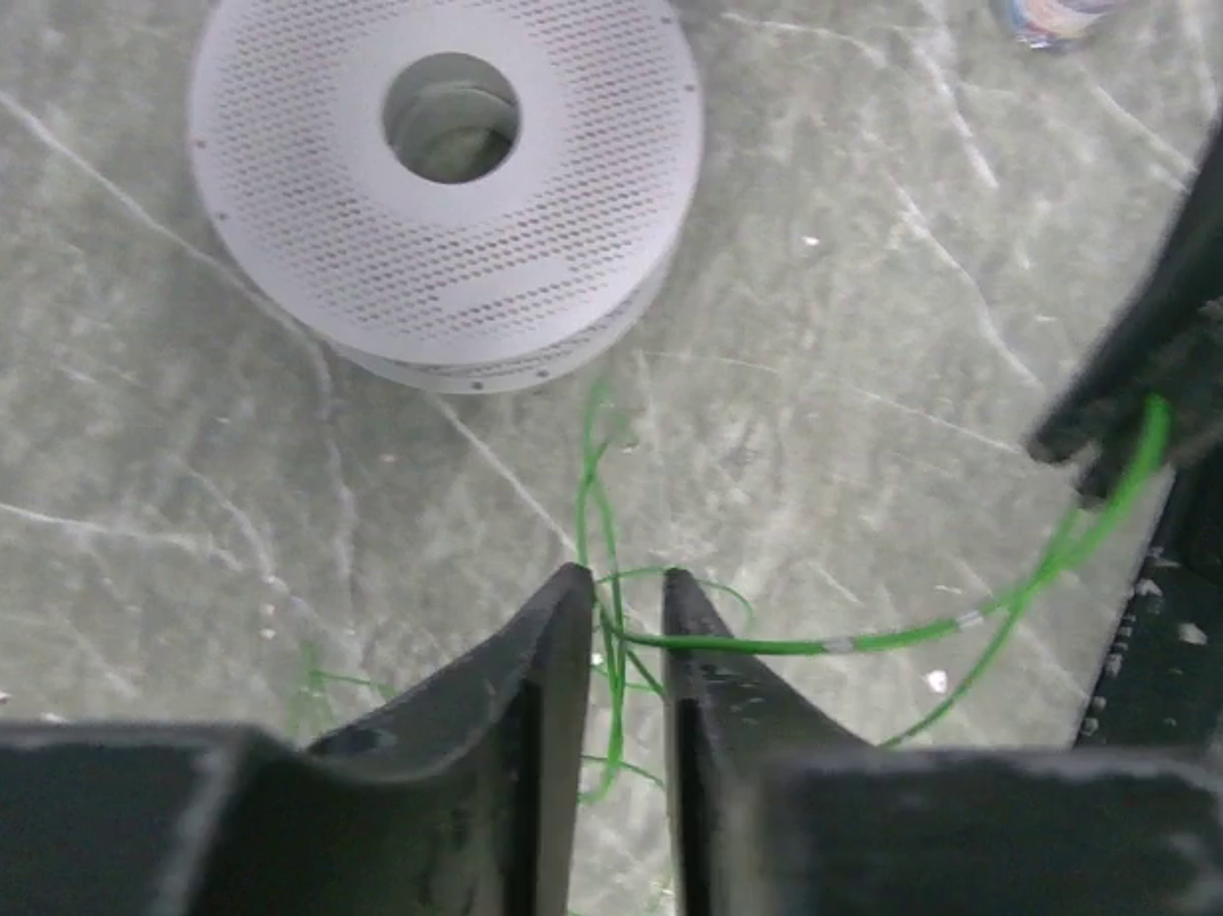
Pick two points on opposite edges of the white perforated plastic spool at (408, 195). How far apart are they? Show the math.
Real size ≈ 18.8 cm
Edge pixels: (202, 195), (691, 195)
Size in the image = 691 - 202 = 489 px
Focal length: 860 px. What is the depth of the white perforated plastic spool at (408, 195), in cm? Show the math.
Depth = focal length · real size / size in the image = 860 · 18.8 / 489 = 33.1 cm
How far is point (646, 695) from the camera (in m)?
0.39
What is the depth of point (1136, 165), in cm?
43.2
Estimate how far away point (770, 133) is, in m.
0.42
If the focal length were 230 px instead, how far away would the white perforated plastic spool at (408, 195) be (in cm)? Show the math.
Depth = focal length · real size / size in the image = 230 · 18.8 / 489 = 8.8 cm
